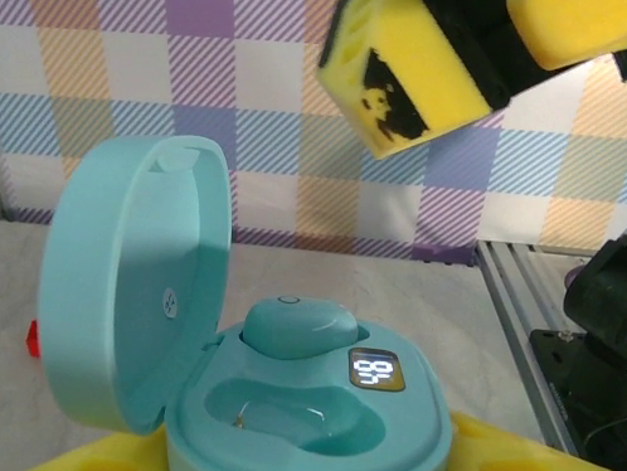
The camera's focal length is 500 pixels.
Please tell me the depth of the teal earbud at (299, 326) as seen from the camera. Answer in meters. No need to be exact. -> 0.08 m
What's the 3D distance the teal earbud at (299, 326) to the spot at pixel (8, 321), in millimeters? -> 522 mm
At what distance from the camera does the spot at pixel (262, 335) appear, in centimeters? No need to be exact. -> 8 cm
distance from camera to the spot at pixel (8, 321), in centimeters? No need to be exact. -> 50 cm
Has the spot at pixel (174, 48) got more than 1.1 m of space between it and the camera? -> no
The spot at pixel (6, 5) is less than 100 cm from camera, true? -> yes
